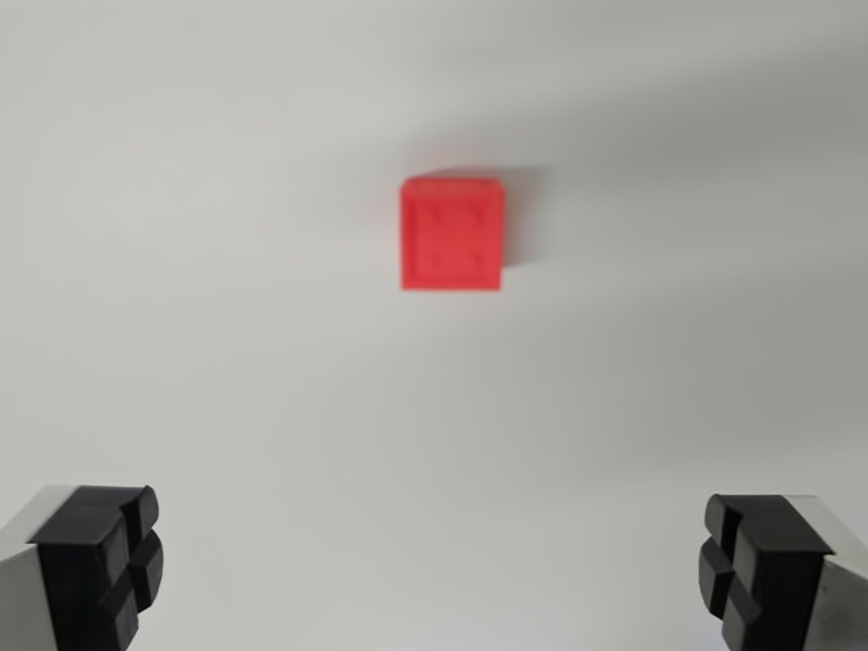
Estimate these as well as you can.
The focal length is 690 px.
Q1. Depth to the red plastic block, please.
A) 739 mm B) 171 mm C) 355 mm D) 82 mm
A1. C)

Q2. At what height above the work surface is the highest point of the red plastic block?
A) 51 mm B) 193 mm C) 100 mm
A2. A)

